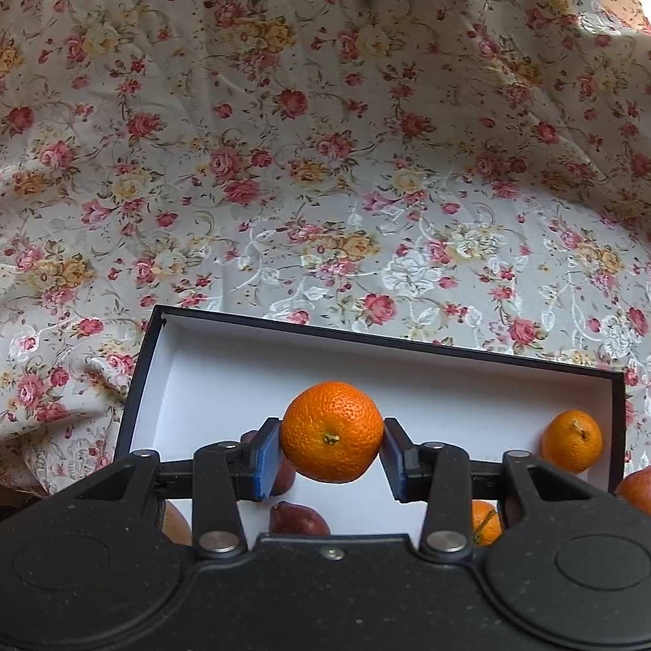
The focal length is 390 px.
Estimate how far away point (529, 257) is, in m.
0.294
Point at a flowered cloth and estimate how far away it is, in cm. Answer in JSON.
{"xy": [521, 178], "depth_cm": 32.3}
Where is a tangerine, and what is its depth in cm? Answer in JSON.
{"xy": [331, 426], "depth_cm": 13.3}
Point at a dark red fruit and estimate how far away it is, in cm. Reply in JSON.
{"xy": [292, 519], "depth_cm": 20.6}
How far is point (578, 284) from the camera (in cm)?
28.2
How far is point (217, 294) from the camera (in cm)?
29.2
